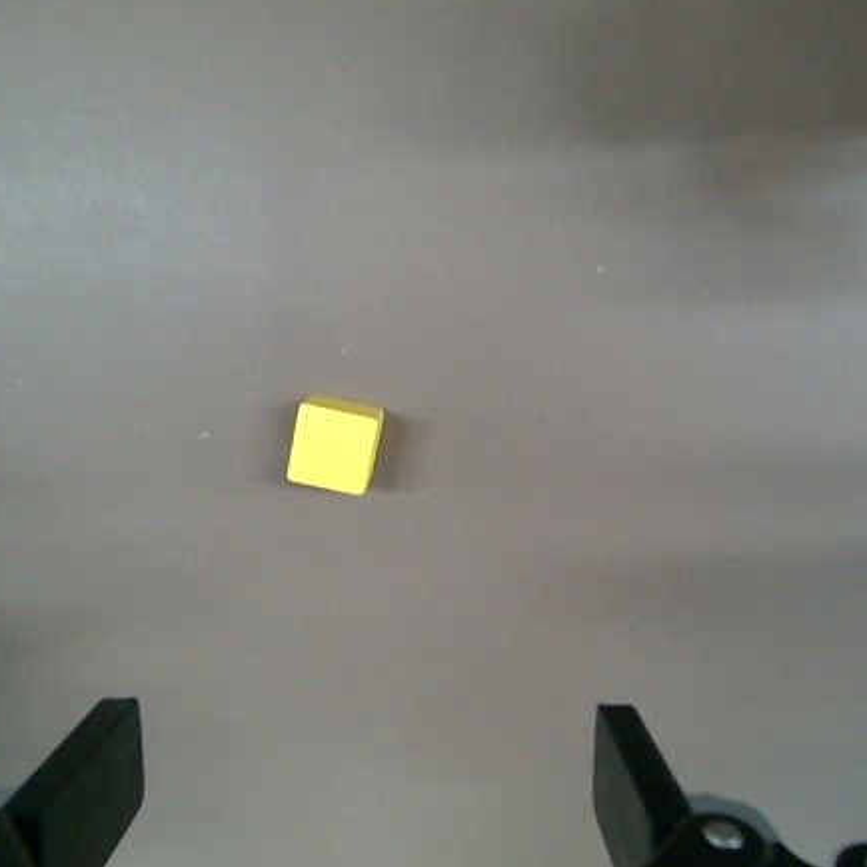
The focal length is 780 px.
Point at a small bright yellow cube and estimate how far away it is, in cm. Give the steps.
Position in the image: (338, 430)
Opposite edges: (325, 489), (344, 401)
Size in the image = sqrt((344 - 325)^2 + (489 - 401)^2) = 90 px
True size: about 5.6 cm
Depth = focal length * true size / size in the image = 780 * 5.6 / 90 = 48.5 cm
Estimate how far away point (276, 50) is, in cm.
47.8
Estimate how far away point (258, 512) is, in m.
0.531
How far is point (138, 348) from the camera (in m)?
0.514
